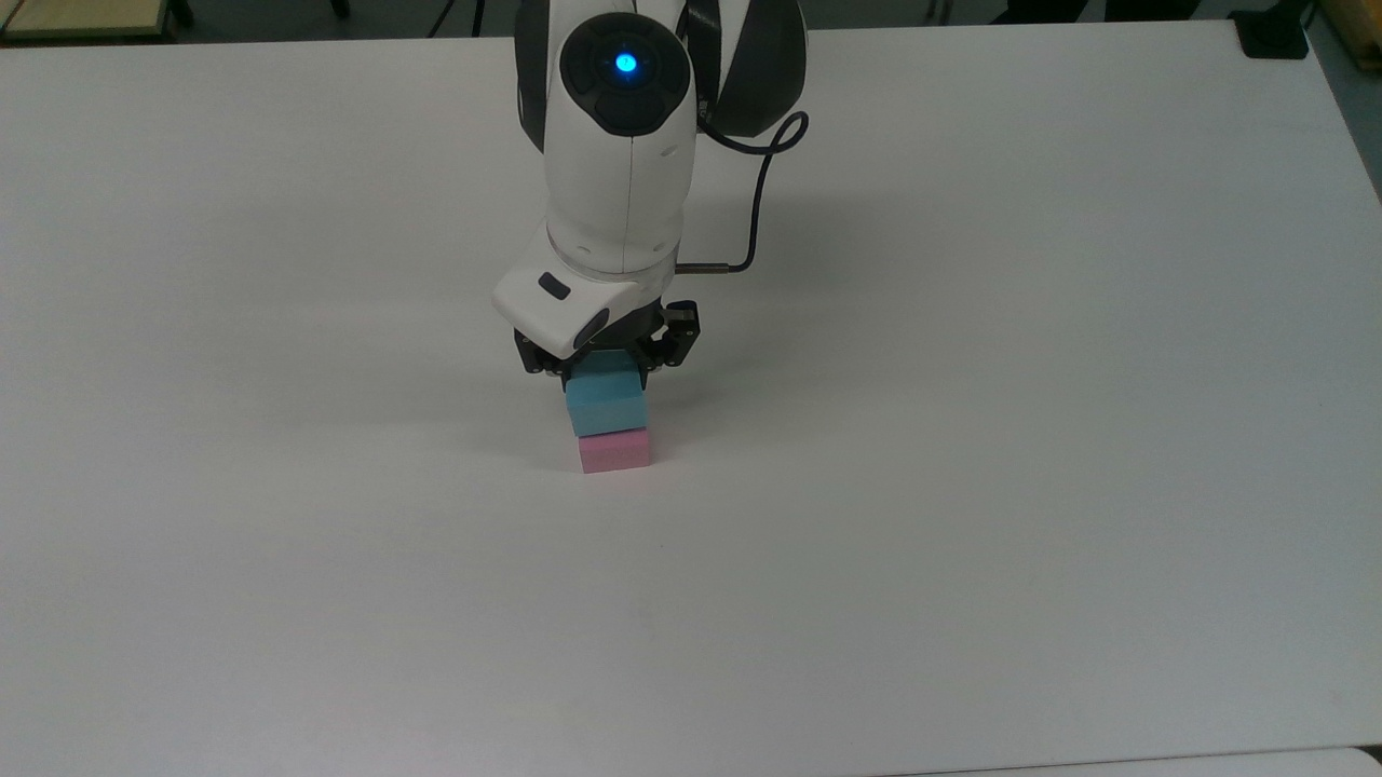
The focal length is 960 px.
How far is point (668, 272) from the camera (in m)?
0.624
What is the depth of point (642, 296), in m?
0.620
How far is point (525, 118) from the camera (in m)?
0.573
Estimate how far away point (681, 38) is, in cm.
56.3
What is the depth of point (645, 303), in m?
0.631
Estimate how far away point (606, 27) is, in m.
0.501
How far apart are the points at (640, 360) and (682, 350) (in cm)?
3.4
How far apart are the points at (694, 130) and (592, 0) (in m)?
0.100
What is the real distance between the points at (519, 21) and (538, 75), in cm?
4.6
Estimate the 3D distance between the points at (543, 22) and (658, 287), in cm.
17.4
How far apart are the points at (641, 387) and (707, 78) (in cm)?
30.1
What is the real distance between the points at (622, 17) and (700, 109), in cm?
9.7
